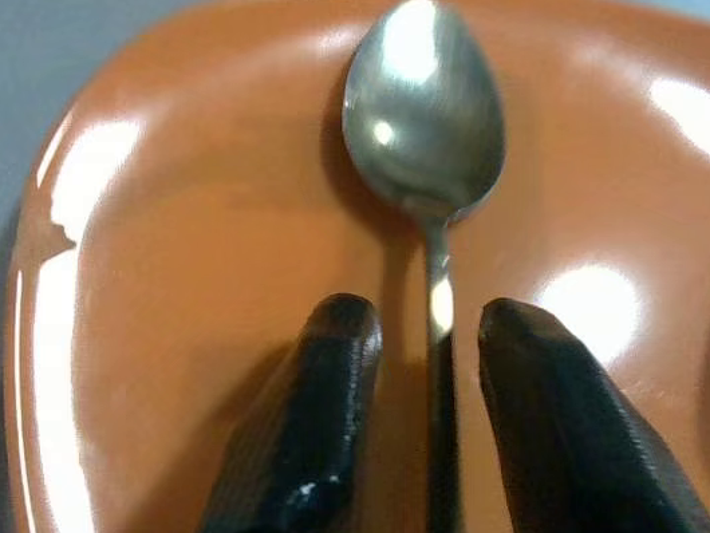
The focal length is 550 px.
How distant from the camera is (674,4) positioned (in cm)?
16.4

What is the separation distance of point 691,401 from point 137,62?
0.145m

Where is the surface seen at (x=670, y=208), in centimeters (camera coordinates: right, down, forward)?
(8.2, -1.5, 13.3)

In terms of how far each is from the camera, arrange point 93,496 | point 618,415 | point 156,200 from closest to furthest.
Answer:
point 618,415, point 93,496, point 156,200

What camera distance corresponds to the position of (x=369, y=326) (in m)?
0.087

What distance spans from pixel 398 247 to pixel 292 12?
0.203 feet

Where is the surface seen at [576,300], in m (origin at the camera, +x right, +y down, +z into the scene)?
(0.052, 0.008, 0.122)

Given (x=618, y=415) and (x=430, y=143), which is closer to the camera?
(x=618, y=415)

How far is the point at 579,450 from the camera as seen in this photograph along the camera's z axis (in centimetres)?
6.0

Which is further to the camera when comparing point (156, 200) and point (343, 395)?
point (156, 200)

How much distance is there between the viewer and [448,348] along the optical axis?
0.336ft

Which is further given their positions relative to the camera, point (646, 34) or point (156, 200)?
point (646, 34)

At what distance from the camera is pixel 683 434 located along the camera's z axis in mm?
112

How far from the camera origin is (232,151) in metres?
0.121

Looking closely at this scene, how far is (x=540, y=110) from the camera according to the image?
13.6cm

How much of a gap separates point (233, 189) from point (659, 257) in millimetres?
103

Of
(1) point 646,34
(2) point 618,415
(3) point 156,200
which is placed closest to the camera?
(2) point 618,415

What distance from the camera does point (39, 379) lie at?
9.2 centimetres

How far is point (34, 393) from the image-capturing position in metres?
0.090

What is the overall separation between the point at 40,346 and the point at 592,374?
8.8cm

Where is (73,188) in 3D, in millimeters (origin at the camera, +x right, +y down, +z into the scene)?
(-54, -15, 107)

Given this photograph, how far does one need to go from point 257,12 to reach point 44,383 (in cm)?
9.2

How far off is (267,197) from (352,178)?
21mm
